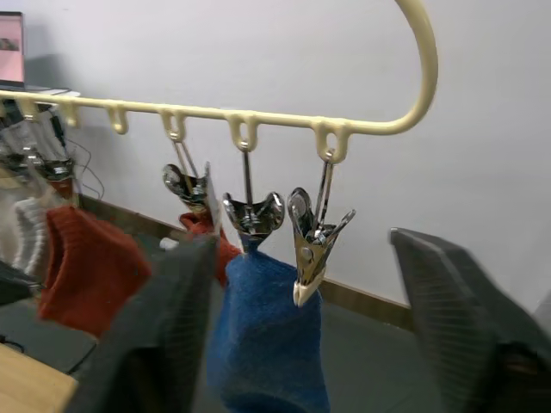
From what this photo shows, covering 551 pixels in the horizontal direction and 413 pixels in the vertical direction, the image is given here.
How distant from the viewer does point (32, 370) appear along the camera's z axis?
0.323m

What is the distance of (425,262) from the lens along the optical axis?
0.083m

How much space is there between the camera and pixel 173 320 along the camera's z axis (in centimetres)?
6.7

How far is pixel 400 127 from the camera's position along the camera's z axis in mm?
150

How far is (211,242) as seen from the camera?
0.099m

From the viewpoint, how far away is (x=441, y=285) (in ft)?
0.248

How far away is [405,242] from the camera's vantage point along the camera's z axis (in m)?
0.096
